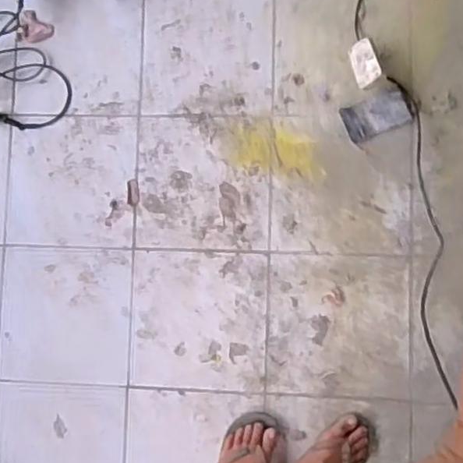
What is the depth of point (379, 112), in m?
1.33
